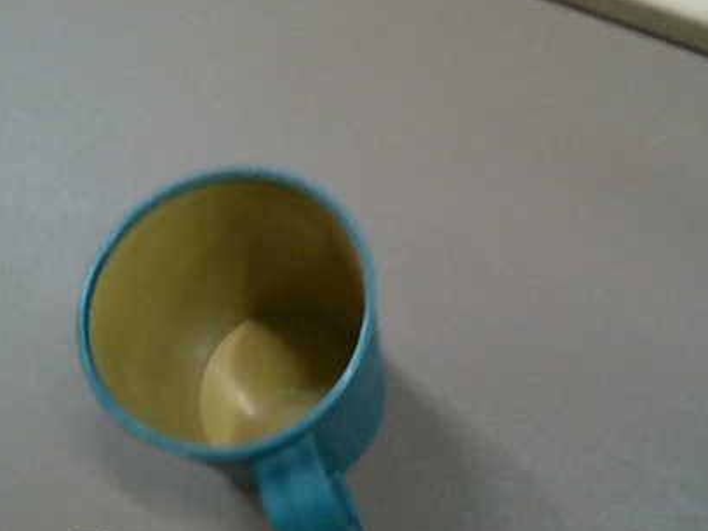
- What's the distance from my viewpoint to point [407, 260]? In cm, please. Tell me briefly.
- The depth of point [407, 260] is 28.1 centimeters.
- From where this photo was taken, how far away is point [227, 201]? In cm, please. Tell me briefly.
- Measured from the camera, point [227, 201] is 20.5 centimeters away.
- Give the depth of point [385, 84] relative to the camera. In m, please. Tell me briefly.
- Measured from the camera, point [385, 84] is 0.323 meters away.
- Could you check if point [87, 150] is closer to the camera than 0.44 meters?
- yes
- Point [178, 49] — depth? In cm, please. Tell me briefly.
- The range from the camera to point [178, 49] is 34.8 centimeters.
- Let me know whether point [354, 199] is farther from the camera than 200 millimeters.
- yes
